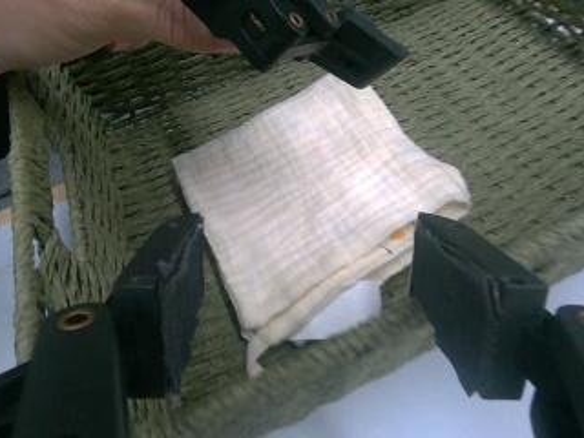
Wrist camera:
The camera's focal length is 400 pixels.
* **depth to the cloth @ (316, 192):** 248mm
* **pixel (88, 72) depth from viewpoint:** 275mm
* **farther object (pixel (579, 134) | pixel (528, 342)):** pixel (579, 134)
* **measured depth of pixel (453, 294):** 83mm
